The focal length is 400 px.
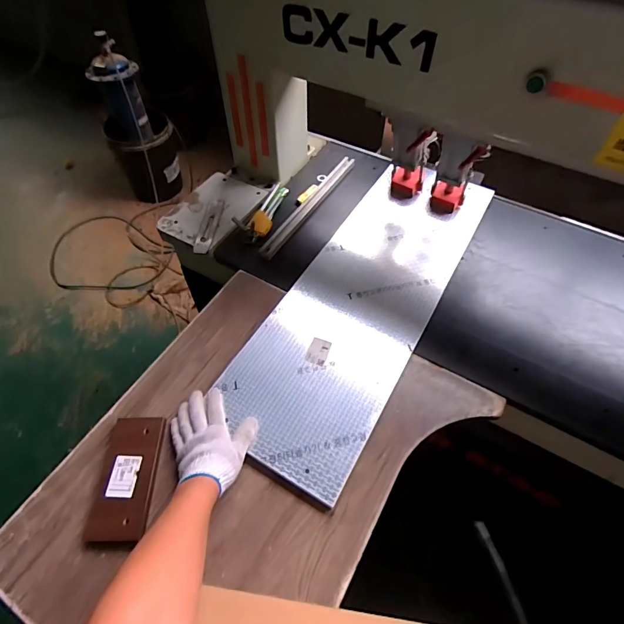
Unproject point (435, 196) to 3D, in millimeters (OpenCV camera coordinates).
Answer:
(297, -279, 955)

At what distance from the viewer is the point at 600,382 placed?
73.3cm

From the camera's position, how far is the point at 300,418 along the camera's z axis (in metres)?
0.673

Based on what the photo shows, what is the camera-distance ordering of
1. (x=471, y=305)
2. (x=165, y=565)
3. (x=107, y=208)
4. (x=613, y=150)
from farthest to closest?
(x=107, y=208)
(x=471, y=305)
(x=613, y=150)
(x=165, y=565)

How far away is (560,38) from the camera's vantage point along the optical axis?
541mm

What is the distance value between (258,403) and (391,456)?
240mm

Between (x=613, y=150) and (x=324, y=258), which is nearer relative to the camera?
(x=613, y=150)

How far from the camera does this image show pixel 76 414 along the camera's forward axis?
1570 mm

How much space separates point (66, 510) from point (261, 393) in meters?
0.347

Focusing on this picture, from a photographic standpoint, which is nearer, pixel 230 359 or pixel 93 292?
pixel 230 359

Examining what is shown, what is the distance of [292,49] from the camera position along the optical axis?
0.748 metres

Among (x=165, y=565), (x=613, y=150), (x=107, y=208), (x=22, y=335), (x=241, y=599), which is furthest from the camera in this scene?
(x=107, y=208)

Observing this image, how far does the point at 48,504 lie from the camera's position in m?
0.624

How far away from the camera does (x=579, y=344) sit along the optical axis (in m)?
0.772

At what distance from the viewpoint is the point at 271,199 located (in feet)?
3.274

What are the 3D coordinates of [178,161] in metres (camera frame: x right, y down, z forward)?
(-0.700, -0.789, 2.078)

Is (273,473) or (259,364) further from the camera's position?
(259,364)

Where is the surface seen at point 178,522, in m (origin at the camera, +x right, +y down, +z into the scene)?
(-0.154, 0.242, 0.456)

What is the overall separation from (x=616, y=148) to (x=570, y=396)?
0.419m

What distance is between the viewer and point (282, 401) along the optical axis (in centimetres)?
69.2

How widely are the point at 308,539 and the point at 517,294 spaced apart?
63.3 cm

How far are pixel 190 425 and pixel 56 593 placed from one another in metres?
0.278

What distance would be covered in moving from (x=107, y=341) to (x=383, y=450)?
1.495 m
